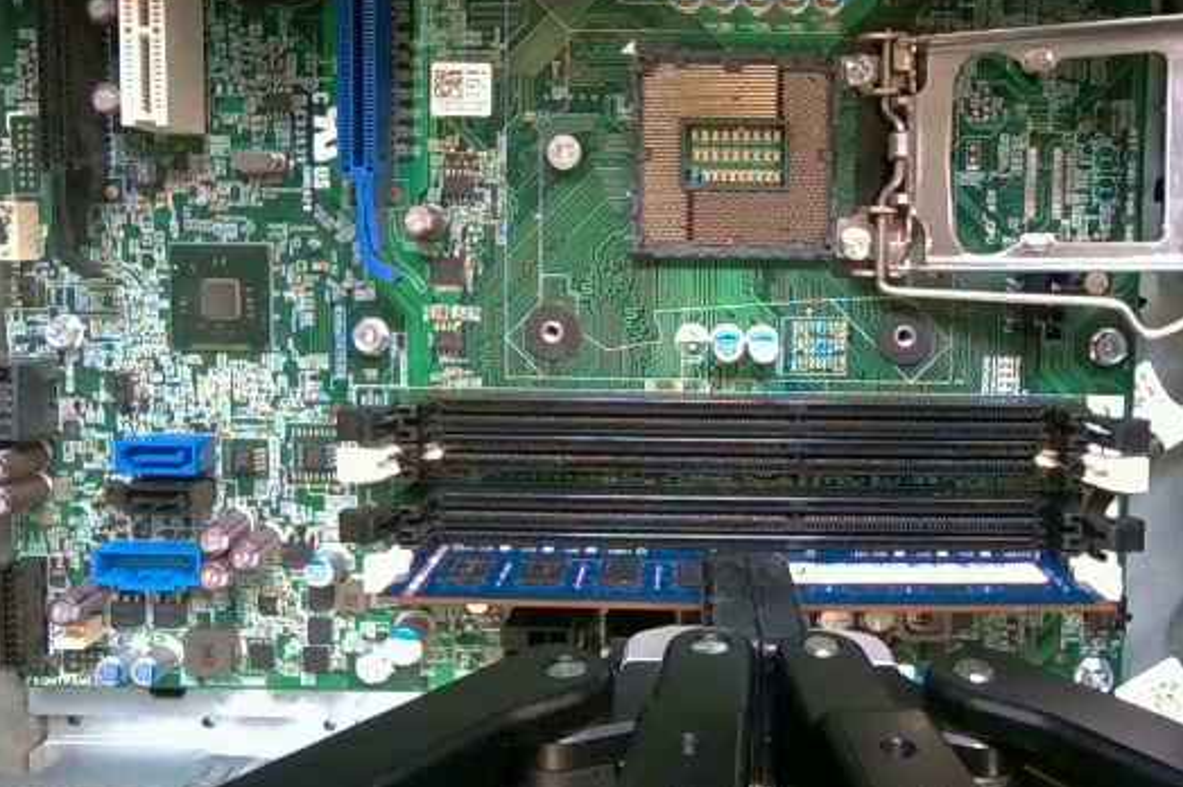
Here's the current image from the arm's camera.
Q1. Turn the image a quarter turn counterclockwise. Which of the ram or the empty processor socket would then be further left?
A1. the empty processor socket

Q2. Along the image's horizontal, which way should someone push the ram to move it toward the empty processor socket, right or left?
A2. right

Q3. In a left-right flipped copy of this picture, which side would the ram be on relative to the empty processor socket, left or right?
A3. right

